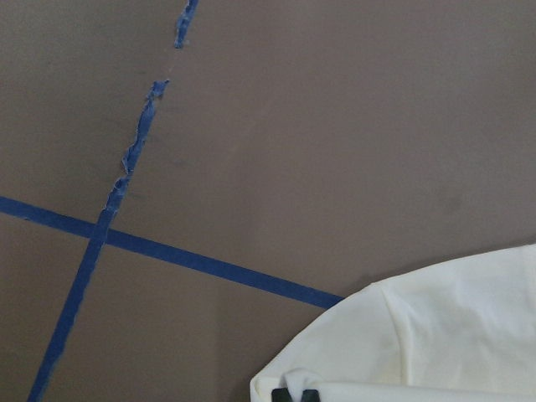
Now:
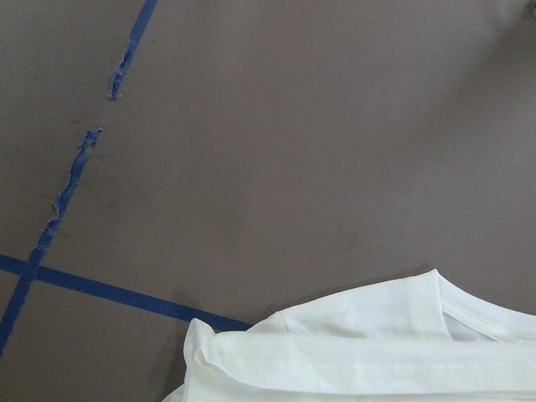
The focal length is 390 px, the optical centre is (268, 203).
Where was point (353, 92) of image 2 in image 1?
[451, 33]
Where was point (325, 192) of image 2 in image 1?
[421, 147]
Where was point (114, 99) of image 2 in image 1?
[180, 46]
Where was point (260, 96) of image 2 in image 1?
[343, 40]
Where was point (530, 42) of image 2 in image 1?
out of view
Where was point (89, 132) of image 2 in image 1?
[155, 83]
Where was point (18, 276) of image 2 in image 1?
[87, 240]
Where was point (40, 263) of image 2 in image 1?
[110, 226]
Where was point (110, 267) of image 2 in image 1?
[184, 231]
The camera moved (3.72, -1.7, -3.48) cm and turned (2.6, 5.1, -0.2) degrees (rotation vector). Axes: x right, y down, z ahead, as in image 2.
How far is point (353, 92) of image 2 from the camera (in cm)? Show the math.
Same point in image 1: (451, 33)
Lens distortion: small
With the camera's turn undone = (451, 33) rotated by (-2.6, -5.1, 0.2) degrees = (408, 60)
Disparity in x = 408 - 353 = 55 px
Pixels from centre = 408 - 268 = 140 px
Depth = (focal length × move right - pixels from centre × move ahead) / disparity = (390 × 3.72 - 140 × (-3.48)) / 55 = (1450.8 - (-487.2)) / 55 = 1938 / 55 = 35.2 cm
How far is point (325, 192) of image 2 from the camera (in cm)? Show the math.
Same point in image 1: (421, 147)
Lens distortion: small
With the camera's turn undone = (421, 147) rotated by (-2.6, -5.1, 0.2) degrees = (382, 167)
Disparity in x = 382 - 325 = 57 px
Pixels from centre = 382 - 268 = 114 px
Depth = (focal length × move right - pixels from centre × move ahead) / disparity = (390 × 3.72 - 114 × (-3.48)) / 57 = (1450.8 - (-396.72)) / 57 = 1847.52 / 57 = 32.4 cm
